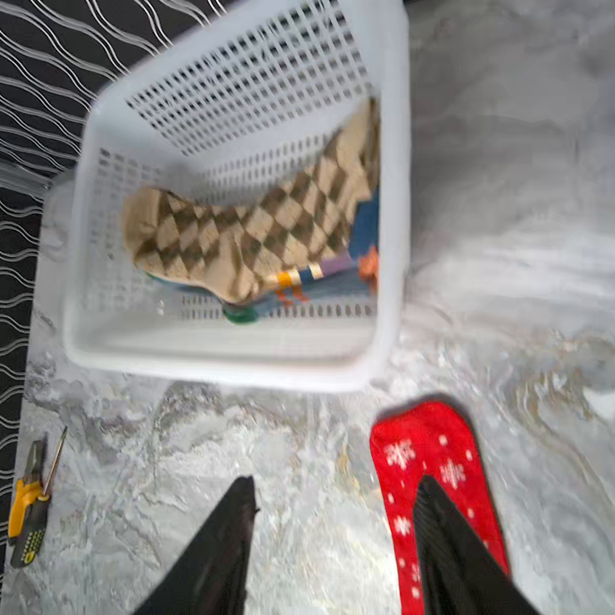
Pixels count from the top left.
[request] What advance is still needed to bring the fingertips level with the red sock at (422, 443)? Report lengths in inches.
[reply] 5.0 in
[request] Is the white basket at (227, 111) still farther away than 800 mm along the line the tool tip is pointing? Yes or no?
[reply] No
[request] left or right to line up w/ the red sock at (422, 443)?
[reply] Right
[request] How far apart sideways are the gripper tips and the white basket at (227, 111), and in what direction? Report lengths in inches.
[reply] 4.8 in to the left
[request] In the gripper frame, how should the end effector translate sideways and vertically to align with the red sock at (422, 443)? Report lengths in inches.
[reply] 2.4 in to the right, 4.6 in down
